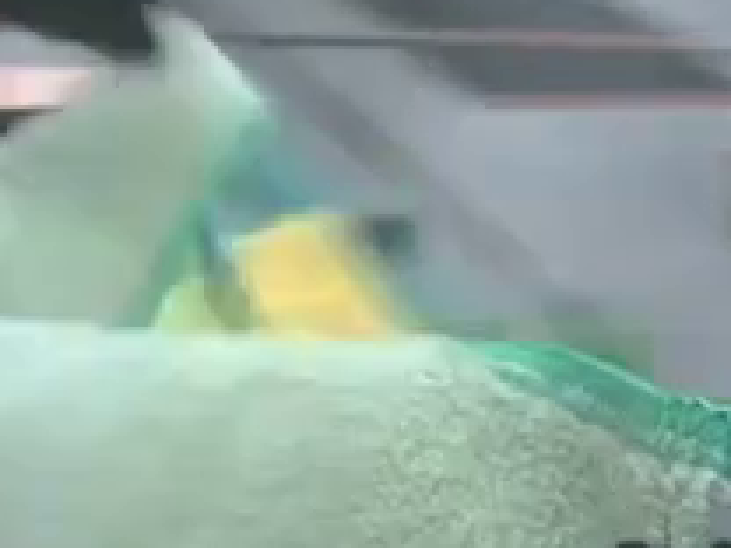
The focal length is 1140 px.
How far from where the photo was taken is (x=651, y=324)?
2.632 m

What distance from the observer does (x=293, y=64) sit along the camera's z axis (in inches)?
136.13

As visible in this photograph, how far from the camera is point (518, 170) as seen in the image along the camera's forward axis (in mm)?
3188

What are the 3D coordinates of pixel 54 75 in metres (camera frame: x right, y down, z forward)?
(-0.221, -0.142, 0.896)

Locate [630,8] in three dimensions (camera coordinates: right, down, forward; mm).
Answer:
(1075, -1063, 4607)

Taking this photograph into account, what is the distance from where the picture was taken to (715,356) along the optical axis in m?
2.581

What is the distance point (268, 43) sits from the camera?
11.620 feet

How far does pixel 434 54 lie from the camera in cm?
380.9

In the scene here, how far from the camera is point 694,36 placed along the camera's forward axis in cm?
444.9

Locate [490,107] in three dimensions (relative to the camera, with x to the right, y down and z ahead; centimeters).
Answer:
(39.2, -50.5, 354.4)

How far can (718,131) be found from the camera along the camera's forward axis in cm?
385.1

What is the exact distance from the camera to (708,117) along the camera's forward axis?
3937 millimetres
